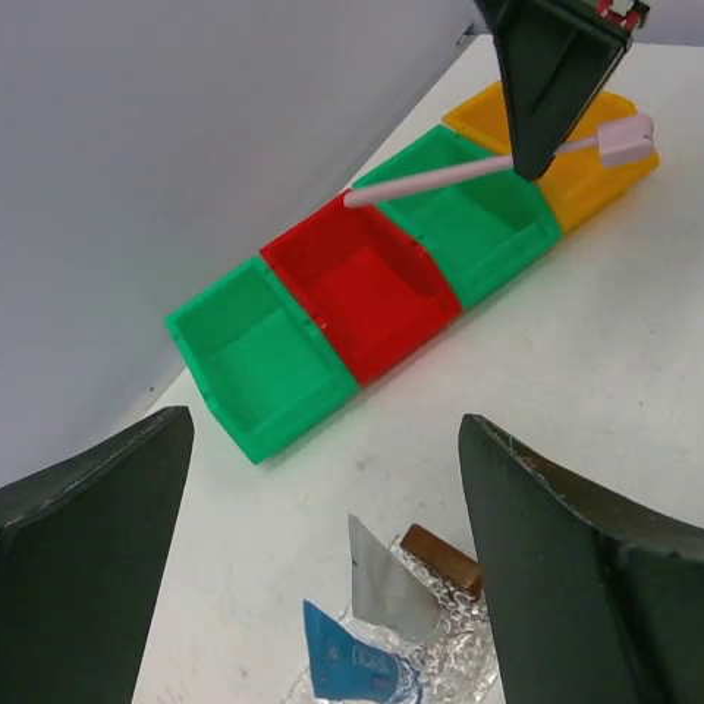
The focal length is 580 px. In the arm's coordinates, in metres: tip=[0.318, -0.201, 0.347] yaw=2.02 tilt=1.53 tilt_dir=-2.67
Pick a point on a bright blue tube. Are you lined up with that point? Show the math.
Bright blue tube: pixel (349, 668)
Spot straight below the gripper: (500, 651)
Offset right in the image ≈ -0.063 m
Offset up in the image ≈ -0.026 m
Image right, in the arm's axes = (cos(yaw), sin(yaw)) = (cos(2.02), sin(2.02)) = (-0.434, 0.901)
Image up, in the arm's axes = (-sin(yaw), cos(yaw)) = (-0.901, -0.434)
Move = offset right × image right + offset up × image up = -0.063 × (-0.434, 0.901) + (-0.026) × (-0.901, -0.434) = (0.051, -0.045) m
Target = tip + move = (0.318, -0.201) + (0.051, -0.045) = (0.369, -0.246) m
Length of the move = √(0.051² + (-0.045)²) = 0.068 m
Lined up (within 0.02 m)? 0.068 ≥ 0.02, so no
